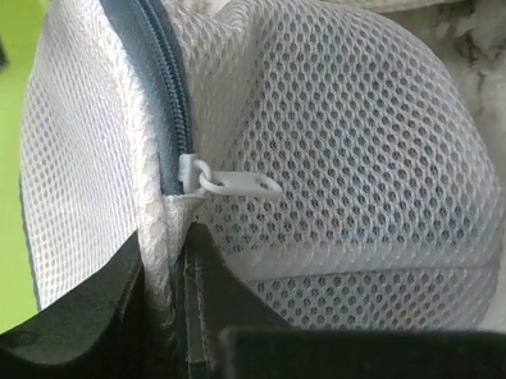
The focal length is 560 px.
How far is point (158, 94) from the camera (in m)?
0.121
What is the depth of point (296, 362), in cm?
3.3
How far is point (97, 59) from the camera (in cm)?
16.1
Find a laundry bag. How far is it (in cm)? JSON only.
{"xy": [264, 120], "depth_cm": 16.2}
